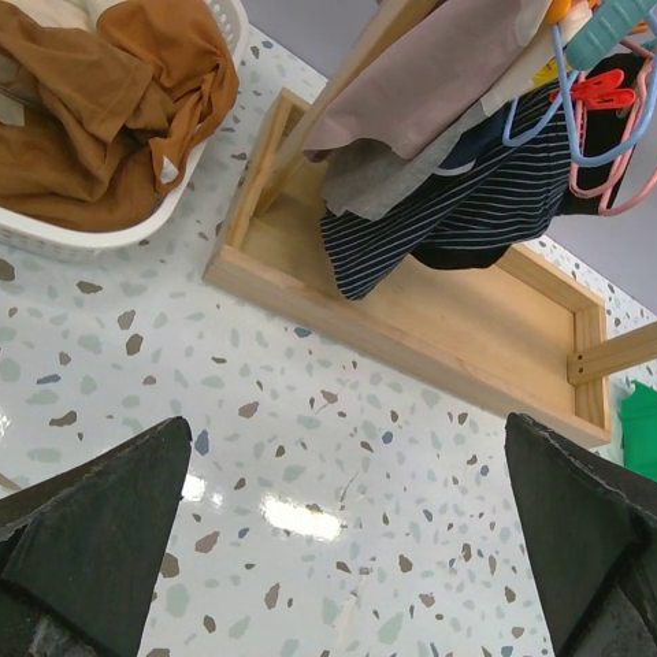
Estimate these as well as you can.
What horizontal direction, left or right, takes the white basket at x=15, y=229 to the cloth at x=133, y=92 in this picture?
right
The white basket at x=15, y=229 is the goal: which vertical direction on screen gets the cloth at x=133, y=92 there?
down
